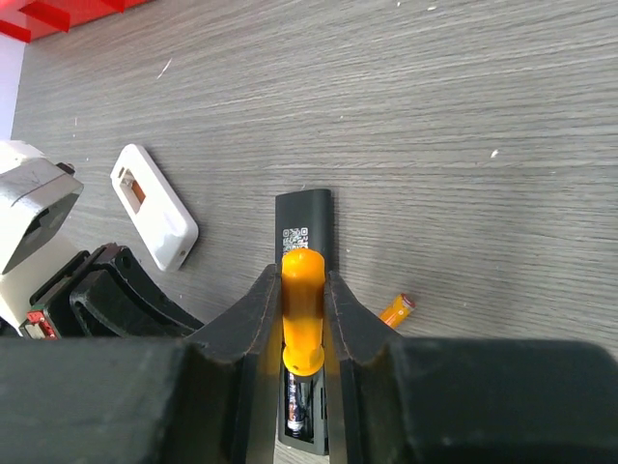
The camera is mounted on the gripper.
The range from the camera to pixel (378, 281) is 20.8 centimetres.
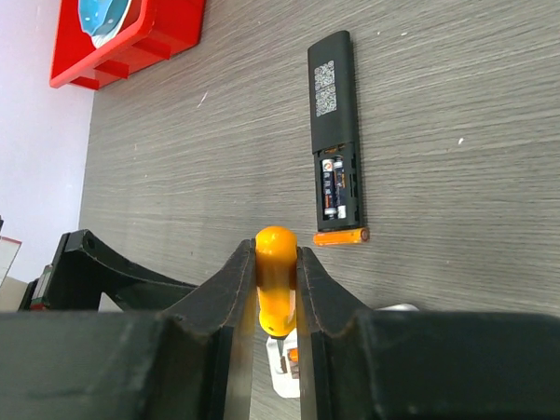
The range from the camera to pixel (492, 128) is 20.5 centimetres.
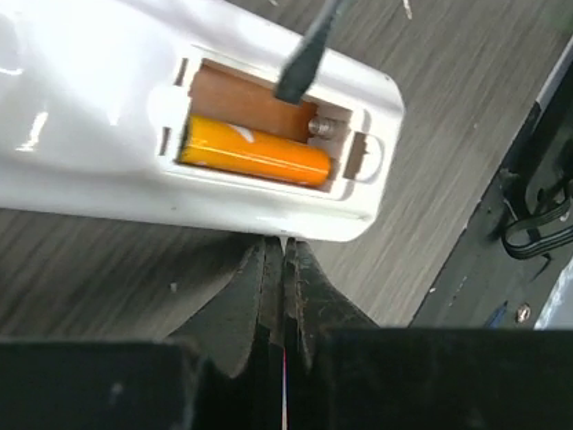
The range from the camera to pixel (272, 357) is 8.1 centimetres.
